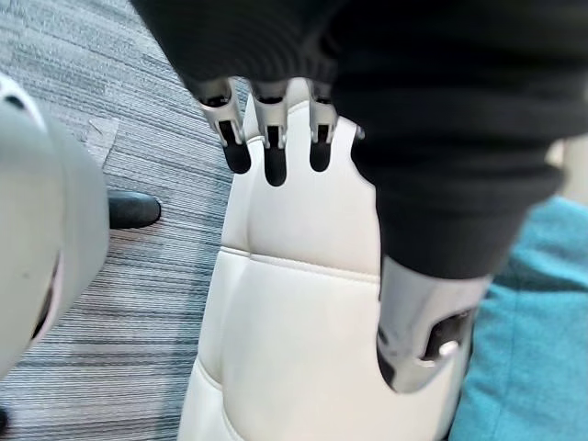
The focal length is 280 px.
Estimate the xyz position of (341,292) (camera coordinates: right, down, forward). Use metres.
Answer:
(0.038, 0.064, 0.273)

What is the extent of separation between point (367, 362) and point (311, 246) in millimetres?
123

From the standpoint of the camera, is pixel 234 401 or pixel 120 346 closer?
pixel 234 401

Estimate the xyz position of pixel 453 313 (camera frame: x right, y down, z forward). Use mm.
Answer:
(37, 21, 68)

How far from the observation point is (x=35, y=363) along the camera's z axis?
1.424ft

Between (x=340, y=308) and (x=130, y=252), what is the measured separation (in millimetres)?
419

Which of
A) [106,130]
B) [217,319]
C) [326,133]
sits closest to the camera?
[326,133]

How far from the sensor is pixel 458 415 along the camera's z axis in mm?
331

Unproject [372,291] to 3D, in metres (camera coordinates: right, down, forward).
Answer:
(0.070, 0.064, 0.278)

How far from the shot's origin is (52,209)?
224 mm

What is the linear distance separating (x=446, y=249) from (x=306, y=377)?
243mm

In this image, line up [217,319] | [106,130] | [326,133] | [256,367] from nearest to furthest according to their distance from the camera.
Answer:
[326,133], [256,367], [217,319], [106,130]

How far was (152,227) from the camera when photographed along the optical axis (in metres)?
0.517

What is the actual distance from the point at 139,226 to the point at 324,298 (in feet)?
1.318

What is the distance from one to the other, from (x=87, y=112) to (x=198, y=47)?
0.552m

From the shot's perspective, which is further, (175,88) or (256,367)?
(175,88)

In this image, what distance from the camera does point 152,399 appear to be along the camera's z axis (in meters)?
0.514

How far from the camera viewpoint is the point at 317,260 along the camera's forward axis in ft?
0.924

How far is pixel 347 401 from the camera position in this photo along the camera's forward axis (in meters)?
0.258

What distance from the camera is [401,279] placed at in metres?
0.071

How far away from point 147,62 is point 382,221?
62.1 cm

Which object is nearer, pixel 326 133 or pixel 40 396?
pixel 326 133

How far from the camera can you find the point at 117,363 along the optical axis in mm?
488
